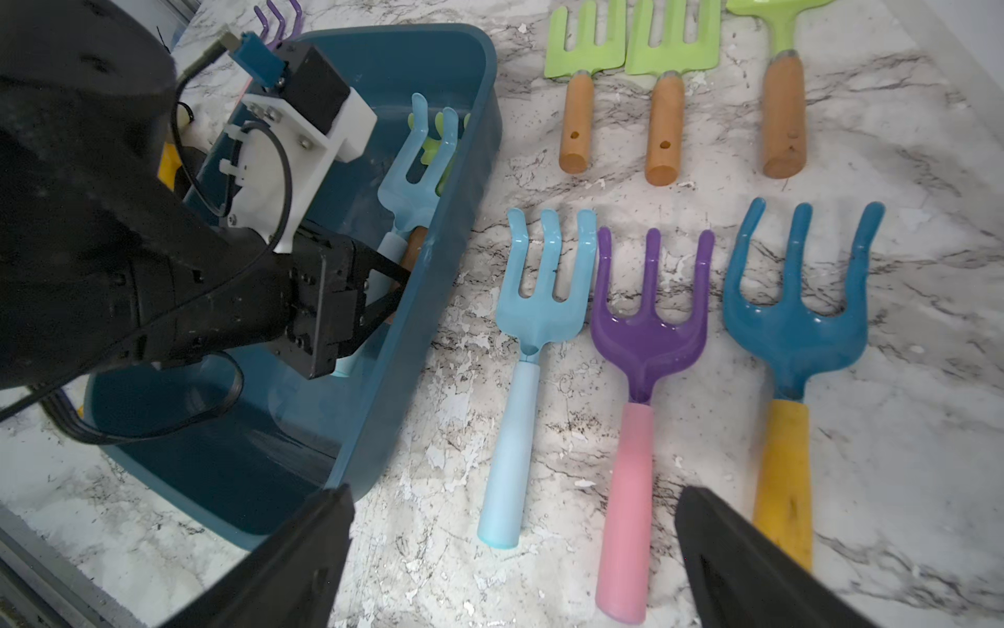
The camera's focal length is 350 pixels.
the wooden handle at (786, 153) observed depth: 221 mm
the wooden handle at (786, 153) actual length: 85 mm
the light blue hand rake at (542, 321) camera depth: 247 mm
measured distance the wooden handle at (786, 153) to the light blue hand rake at (542, 321): 182 mm
